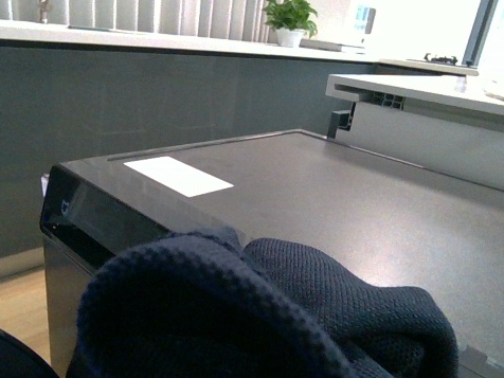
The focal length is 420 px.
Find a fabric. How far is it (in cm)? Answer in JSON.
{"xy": [268, 303], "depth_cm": 6.3}
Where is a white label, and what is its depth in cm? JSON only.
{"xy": [167, 171], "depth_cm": 52.8}
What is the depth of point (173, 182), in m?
0.49
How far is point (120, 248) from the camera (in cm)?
43.2
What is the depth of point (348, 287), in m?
0.07
